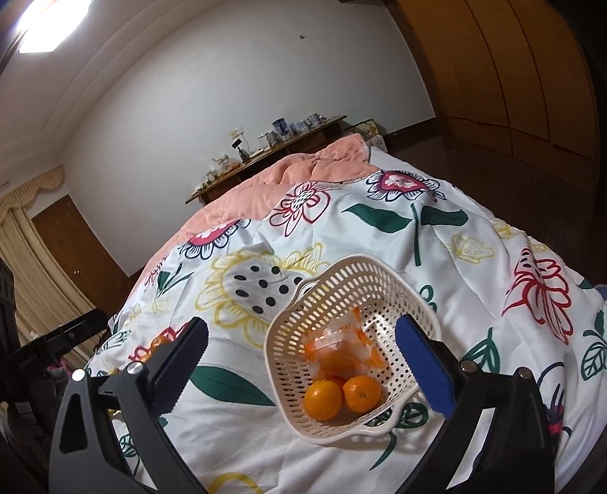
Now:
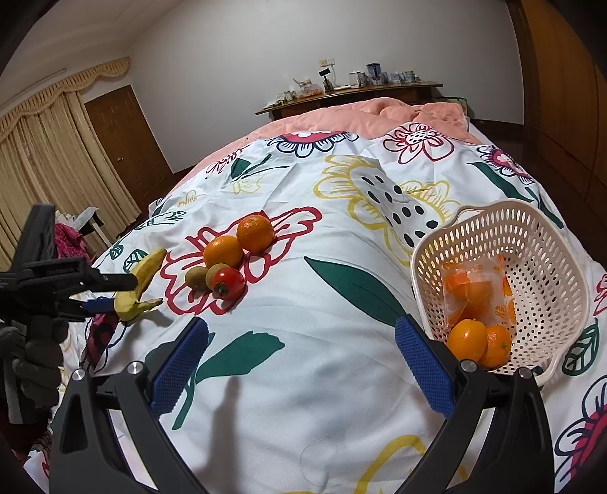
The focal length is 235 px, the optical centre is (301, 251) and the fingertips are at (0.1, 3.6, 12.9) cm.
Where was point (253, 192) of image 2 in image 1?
[165, 310]
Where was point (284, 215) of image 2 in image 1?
[181, 328]
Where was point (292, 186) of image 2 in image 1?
[187, 299]
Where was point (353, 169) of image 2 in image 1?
[227, 271]
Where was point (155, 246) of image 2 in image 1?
[111, 366]
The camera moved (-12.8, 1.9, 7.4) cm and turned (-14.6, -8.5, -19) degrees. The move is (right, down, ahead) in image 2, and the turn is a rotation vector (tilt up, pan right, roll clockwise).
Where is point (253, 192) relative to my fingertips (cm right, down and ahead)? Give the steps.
In image 1: (165, 310)
Lens distortion: too large to triangulate
Depth by eye ≈ 33.5 cm
Right of the camera ≈ -7.0 cm
Down from the camera ≈ -8.8 cm
Offset = (right, down, depth) - fingertips = (-7.0, -8.8, 33.5) - (0.1, 3.6, 12.9) = (-7.1, -12.4, 20.6) cm
Between the fingers? no
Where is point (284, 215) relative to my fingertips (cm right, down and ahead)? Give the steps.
In image 1: (181, 328)
Lens distortion: too large to triangulate
Depth by eye ≈ 27.2 cm
Right of the camera = (x - centre x) × depth / focal length = (284 - 301) × 27.2 / 235 = -2.0 cm
Down from the camera = (y - centre y) × depth / focal length = (215 - 251) × 27.2 / 235 = -4.2 cm
Offset = (right, down, depth) - fingertips = (-2.0, -4.2, 27.2) - (0.1, 3.6, 12.9) = (-2.1, -7.8, 14.3) cm
Between the fingers? no
